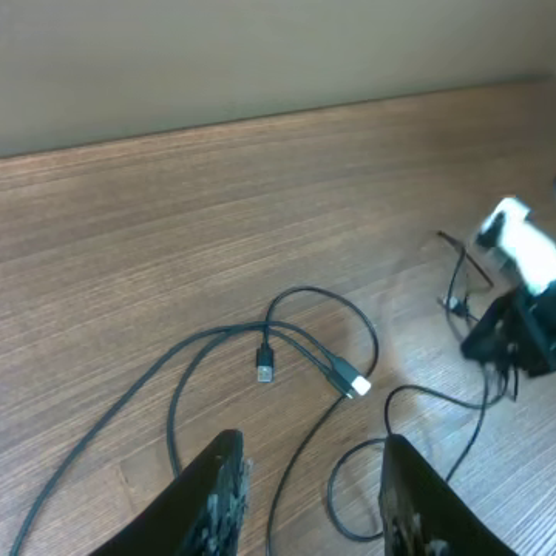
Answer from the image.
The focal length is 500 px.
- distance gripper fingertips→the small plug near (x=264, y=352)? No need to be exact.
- Around 36 cm
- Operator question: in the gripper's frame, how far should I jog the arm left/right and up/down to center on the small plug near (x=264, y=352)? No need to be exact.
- 5 cm to the left, 18 cm down
